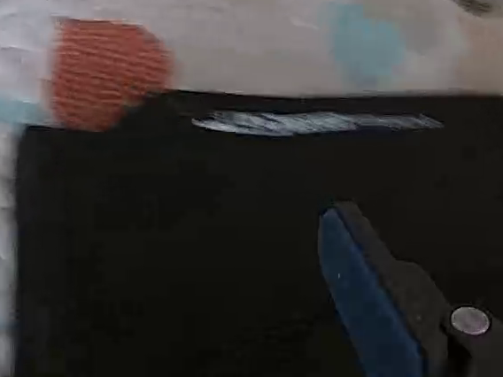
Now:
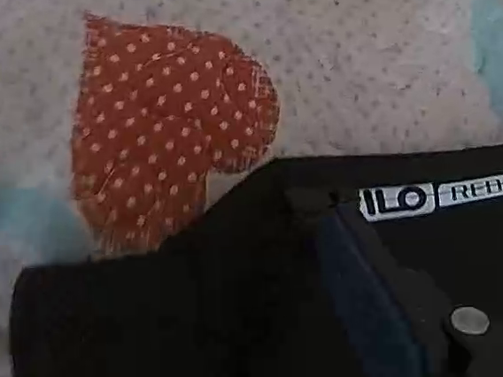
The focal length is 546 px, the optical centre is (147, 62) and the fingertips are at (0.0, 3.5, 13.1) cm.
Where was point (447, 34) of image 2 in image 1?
[309, 27]
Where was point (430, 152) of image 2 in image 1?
[287, 97]
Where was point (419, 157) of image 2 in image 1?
[275, 99]
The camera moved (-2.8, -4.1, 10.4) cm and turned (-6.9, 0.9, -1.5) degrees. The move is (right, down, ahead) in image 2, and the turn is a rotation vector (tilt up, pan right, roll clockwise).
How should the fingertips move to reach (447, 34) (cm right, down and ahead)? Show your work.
Match in image 1: (309, 27)
Lens distortion: too large to triangulate
Depth ≈ 17.7 cm
Right of the camera ≈ 10.9 cm
Down from the camera ≈ -1.0 cm
From the fingertips = (right, down, depth) - fingertips = (10.9, -1.0, 17.7) - (0.0, 3.5, 13.1) = (10.9, -4.5, 4.6) cm
If I closed now, would that point be between the fingertips? no
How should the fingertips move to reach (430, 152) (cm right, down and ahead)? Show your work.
Match in image 1: (287, 97)
Lens distortion: too large to triangulate
Depth ≈ 15.4 cm
Right of the camera ≈ 8.9 cm
Down from the camera ≈ 2.8 cm
From the fingertips = (right, down, depth) - fingertips = (8.9, 2.8, 15.4) - (0.0, 3.5, 13.1) = (8.9, -0.7, 2.3) cm
If I closed now, would that point be between the fingertips? no
